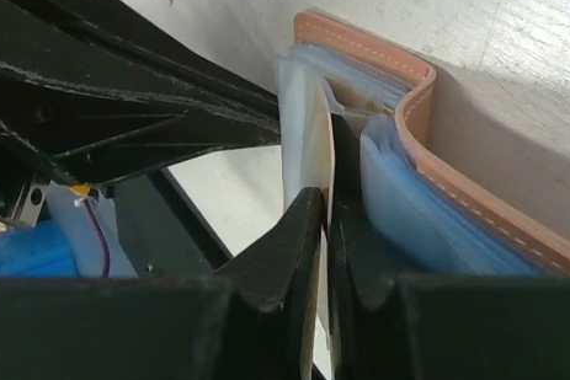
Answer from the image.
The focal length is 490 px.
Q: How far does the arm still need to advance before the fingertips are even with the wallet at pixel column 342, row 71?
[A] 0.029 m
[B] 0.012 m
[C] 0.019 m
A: A
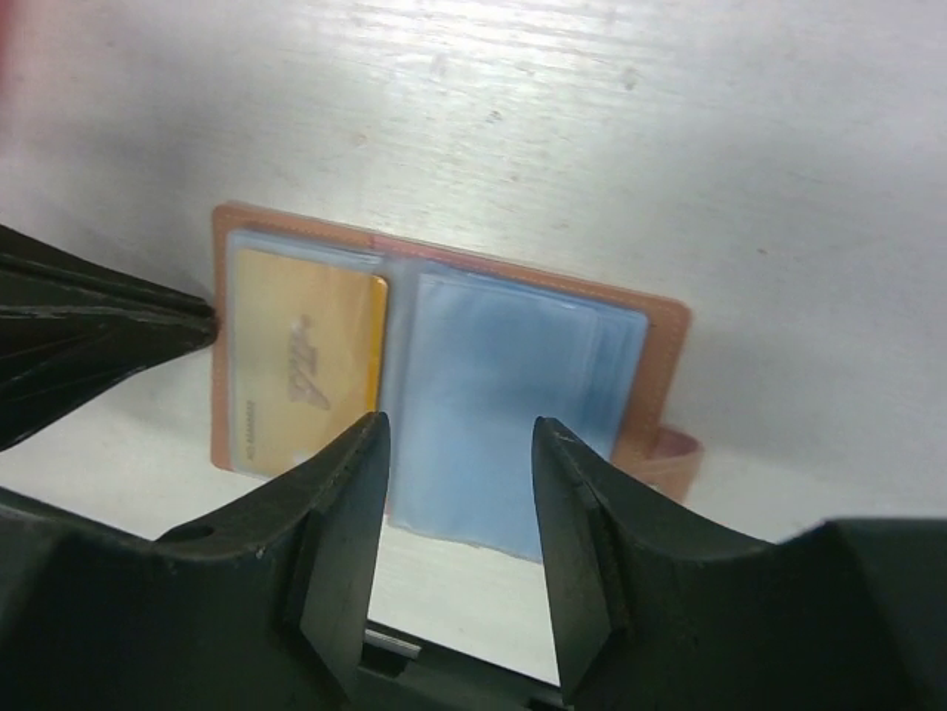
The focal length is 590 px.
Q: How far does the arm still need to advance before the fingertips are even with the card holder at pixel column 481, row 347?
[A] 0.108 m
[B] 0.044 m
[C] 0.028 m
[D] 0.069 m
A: B
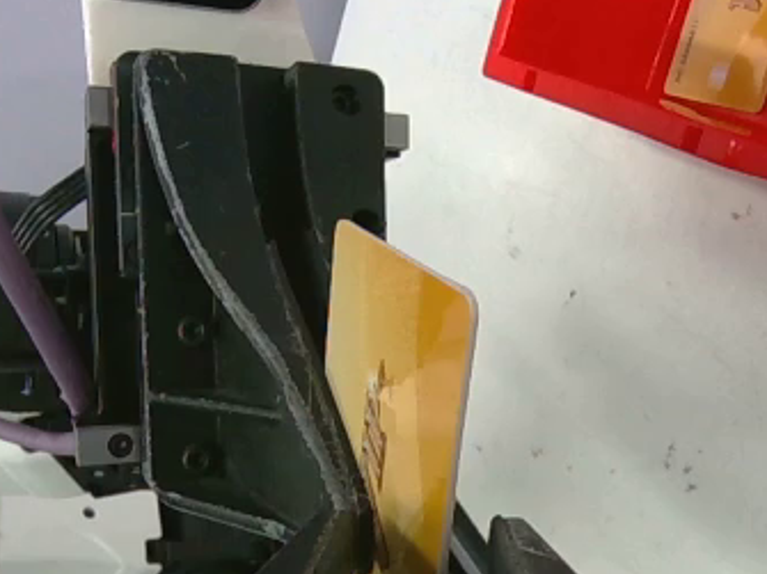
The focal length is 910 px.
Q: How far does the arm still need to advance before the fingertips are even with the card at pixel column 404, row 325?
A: 0.017 m.
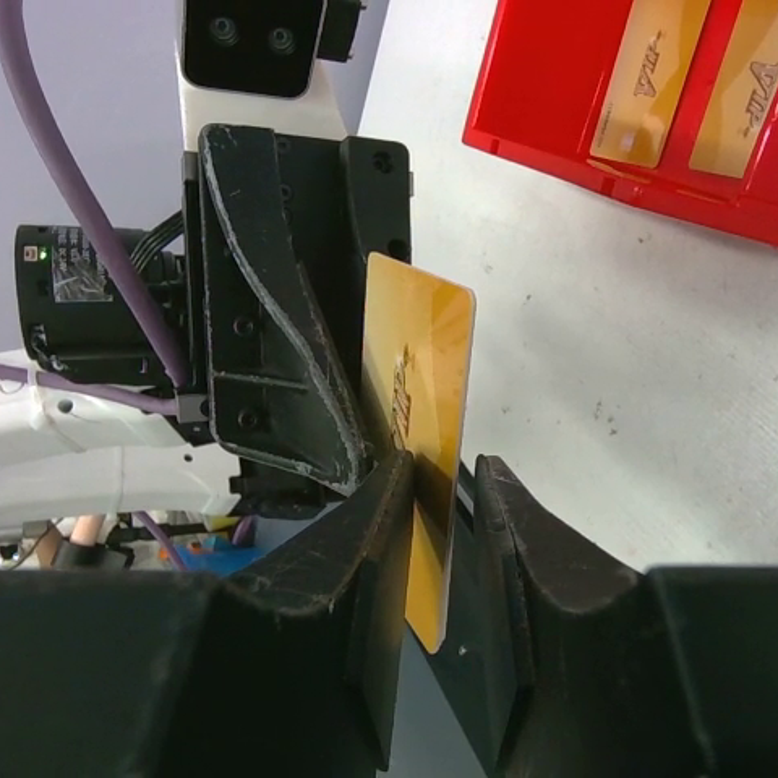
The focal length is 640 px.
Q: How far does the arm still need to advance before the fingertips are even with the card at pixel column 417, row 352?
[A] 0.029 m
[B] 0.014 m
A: B
